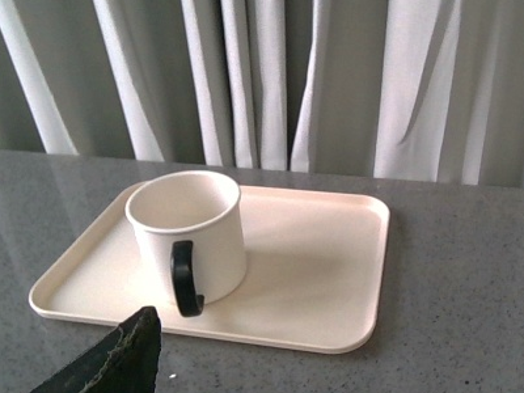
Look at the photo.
Query: From the fingertips, how far forward (along the gripper axis) is the plate at (309, 267)?
Result: 332 millimeters.
